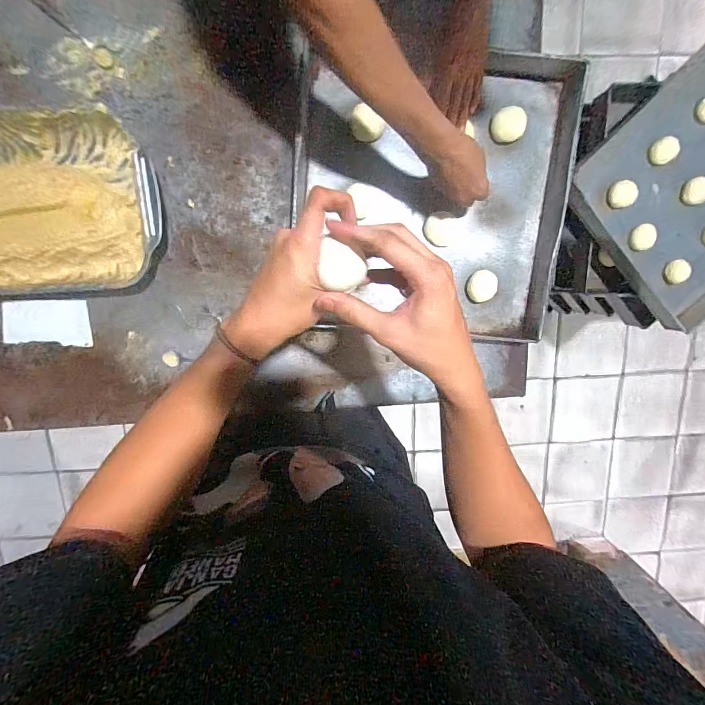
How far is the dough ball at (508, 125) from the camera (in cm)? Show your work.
Opposite edges: (508, 106), (508, 145)
Physical size ≈ 6.7 cm
Apparent size = 145 - 106 = 39 px
Focal length ≈ 360 px
Depth = focal length * physical size / apparent size = 360 * 6.7 / 39 = 61.8 cm
